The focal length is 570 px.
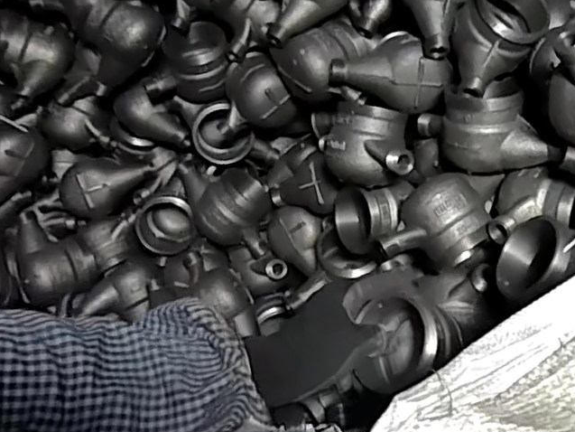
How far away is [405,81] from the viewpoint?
0.570 meters

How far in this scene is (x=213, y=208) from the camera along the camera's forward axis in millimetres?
741

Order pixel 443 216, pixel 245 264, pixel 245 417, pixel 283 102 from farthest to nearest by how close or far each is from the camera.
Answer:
pixel 245 264 → pixel 283 102 → pixel 443 216 → pixel 245 417

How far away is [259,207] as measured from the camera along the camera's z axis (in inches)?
30.34

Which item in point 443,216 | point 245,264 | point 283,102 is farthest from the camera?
point 245,264

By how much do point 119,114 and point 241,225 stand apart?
250mm

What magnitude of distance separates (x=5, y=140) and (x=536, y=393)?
28.16 inches

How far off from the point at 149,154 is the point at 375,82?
0.415 m

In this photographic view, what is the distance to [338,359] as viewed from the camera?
1.484ft

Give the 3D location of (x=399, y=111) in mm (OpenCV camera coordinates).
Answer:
(119, -111, 591)

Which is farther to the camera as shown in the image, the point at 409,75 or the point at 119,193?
the point at 119,193

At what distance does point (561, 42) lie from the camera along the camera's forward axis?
408mm

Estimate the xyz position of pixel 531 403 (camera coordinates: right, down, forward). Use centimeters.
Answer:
(13.7, 10.5, 32.0)

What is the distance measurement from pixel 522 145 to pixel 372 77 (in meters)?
0.166

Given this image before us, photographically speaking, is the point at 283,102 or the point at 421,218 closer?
the point at 421,218

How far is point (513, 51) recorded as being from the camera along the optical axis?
1.713 feet

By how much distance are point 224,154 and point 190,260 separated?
0.147m

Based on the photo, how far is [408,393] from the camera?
334mm

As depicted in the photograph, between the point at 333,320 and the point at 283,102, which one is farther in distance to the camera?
the point at 283,102

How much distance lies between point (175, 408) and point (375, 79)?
1.184 ft

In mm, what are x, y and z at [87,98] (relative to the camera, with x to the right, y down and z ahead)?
(-279, -168, 839)

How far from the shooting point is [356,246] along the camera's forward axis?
0.630m

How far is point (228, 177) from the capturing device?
2.531 feet
